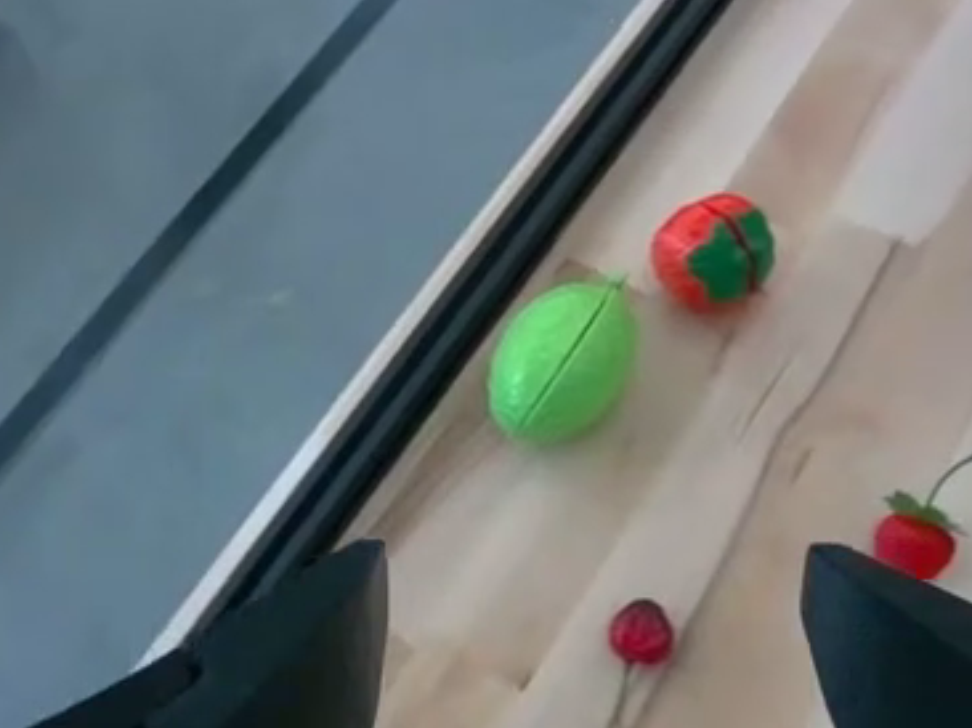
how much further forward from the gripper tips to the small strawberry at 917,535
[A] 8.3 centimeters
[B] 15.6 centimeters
[B] 15.6 centimeters

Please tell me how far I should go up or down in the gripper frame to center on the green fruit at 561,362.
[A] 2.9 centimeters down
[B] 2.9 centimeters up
[A] 2.9 centimeters down

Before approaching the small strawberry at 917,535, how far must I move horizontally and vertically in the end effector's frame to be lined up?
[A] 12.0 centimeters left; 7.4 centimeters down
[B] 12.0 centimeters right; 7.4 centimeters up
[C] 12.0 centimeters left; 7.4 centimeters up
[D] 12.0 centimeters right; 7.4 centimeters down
[D] 12.0 centimeters right; 7.4 centimeters down

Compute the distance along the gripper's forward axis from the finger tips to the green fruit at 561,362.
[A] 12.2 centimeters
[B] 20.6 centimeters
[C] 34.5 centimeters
[B] 20.6 centimeters

